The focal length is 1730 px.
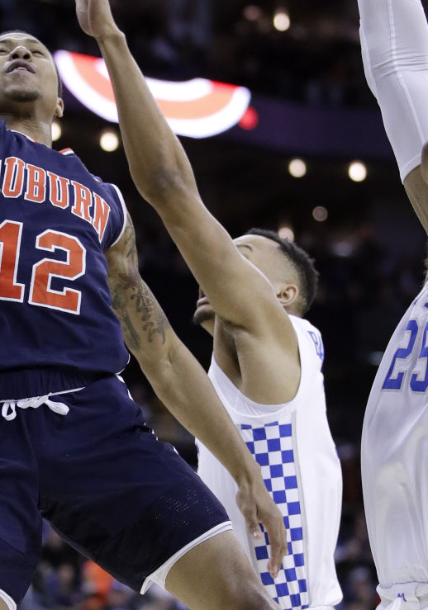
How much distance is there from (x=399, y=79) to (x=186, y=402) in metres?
1.18

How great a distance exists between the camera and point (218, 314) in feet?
18.3

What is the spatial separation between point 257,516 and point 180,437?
16.4m

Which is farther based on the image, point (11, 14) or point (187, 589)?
point (11, 14)

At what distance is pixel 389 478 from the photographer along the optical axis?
4249 mm

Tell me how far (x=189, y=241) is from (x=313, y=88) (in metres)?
23.1

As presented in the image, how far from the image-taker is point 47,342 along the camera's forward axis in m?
4.98

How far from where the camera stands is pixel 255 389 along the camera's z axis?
18.5ft

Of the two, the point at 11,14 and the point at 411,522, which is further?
the point at 11,14

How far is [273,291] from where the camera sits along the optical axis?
561cm

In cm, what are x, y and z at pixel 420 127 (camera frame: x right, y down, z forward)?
(56, -48, 474)

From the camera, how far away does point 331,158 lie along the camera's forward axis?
2835cm

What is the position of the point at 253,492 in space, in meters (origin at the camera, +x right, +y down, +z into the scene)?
(0.12, 0.57, 5.28)

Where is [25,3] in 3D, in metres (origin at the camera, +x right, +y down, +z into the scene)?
(-2.72, -4.35, 24.92)

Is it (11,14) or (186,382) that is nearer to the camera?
(186,382)

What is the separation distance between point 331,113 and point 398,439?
2399 centimetres

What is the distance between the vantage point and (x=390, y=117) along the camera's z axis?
4.80 meters

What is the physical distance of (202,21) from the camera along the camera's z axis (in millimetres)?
29126

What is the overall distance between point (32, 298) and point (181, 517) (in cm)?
76

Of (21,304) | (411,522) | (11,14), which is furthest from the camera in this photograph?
(11,14)

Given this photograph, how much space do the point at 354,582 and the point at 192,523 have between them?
13.9 m

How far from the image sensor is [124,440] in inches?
196

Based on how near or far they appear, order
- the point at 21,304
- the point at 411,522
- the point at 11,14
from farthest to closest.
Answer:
the point at 11,14
the point at 21,304
the point at 411,522
